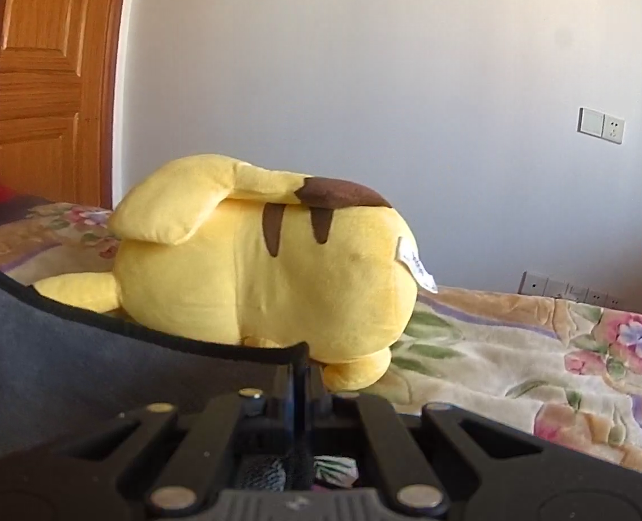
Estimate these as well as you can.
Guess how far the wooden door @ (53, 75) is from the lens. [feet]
4.0

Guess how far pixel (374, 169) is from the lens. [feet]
4.5

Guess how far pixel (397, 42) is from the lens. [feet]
4.0

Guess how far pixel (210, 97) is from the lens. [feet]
4.8

